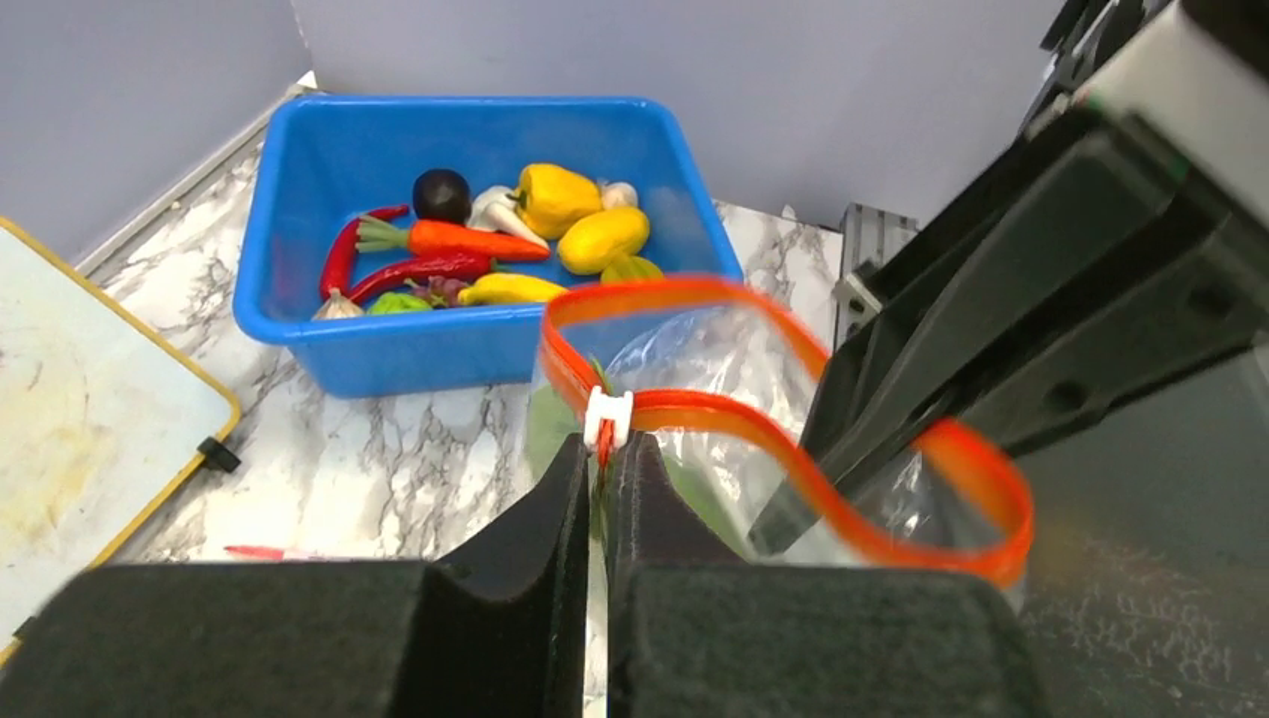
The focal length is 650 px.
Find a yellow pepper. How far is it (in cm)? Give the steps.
Pixel: (557, 195)
Opposite edges: (521, 216), (581, 176)
Span in pixels = √((581 − 521)² + (216 − 176)²) = 72 px
Physical span ≈ 7.7 cm
Distance from the camera = focal length × physical span / span in pixels = 650 × 7.7 / 72 = 69.5 cm
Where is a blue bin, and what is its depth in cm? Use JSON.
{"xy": [350, 145], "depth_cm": 65.3}
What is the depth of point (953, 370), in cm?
15.4
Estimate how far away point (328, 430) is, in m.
0.546
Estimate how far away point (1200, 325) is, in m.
0.133
